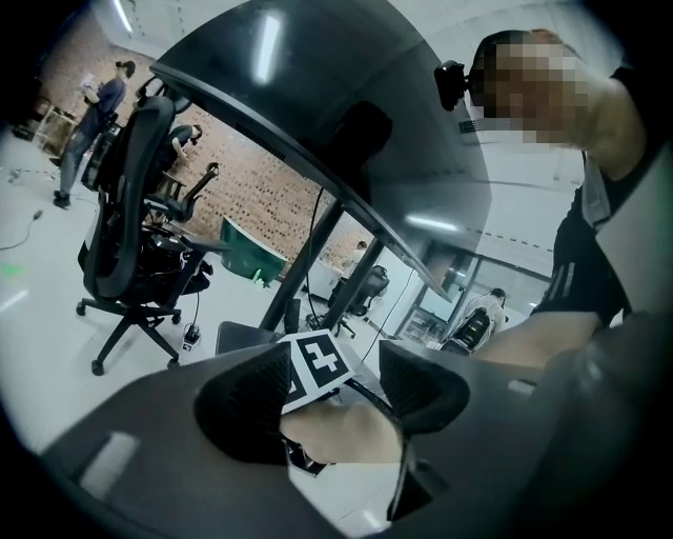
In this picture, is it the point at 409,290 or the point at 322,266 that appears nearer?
the point at 322,266

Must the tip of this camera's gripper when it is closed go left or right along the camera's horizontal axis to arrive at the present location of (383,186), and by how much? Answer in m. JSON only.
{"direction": "right", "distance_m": 0.086}

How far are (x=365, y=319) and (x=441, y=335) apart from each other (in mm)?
1898

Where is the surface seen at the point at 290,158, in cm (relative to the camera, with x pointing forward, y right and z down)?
(23.1, -7.8, -18.3)

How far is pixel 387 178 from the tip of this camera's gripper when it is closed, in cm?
31.6

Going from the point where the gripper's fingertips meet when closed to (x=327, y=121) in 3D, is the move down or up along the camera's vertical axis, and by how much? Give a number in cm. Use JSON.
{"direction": "up", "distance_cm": 29.0}

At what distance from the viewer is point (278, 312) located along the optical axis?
16.77 inches

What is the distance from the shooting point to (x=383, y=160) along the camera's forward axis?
27.7cm

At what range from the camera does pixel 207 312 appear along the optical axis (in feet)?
3.65

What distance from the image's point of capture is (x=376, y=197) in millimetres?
298

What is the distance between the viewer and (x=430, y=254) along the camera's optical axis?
46.1cm

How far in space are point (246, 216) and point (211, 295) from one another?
1.69 meters

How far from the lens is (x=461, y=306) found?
2903 mm

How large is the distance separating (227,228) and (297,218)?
1351 millimetres

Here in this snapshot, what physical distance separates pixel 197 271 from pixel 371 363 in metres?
2.21

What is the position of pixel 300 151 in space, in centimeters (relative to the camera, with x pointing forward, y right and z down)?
(20.6, -5.6, -17.6)

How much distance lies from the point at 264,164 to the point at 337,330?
3.05m

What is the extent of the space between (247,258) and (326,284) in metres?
1.67

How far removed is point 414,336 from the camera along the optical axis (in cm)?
340.3

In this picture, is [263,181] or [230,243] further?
[263,181]

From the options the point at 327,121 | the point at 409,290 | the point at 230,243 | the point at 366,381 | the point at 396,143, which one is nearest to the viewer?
the point at 327,121

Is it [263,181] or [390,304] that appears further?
[390,304]

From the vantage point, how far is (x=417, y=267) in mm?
468

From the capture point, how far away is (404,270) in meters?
3.93

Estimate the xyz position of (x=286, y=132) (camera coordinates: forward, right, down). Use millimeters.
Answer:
(186, -74, -199)

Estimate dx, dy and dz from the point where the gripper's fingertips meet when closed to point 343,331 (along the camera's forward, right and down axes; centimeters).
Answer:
(248.3, 9.4, 103.5)

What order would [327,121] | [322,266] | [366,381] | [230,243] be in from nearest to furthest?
[327,121]
[366,381]
[230,243]
[322,266]
